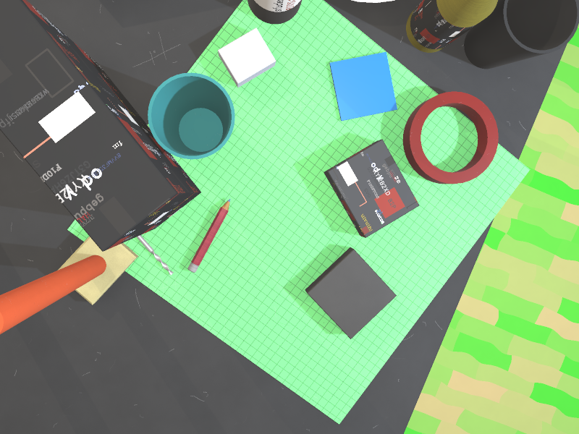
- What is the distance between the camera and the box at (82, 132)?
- roughly 347 millimeters
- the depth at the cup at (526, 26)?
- roughly 556 millimeters
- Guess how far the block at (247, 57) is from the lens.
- roughly 546 millimeters
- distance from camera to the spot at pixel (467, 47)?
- roughly 583 millimeters
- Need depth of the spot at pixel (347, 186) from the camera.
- roughly 557 millimeters
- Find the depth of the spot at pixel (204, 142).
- roughly 566 millimeters
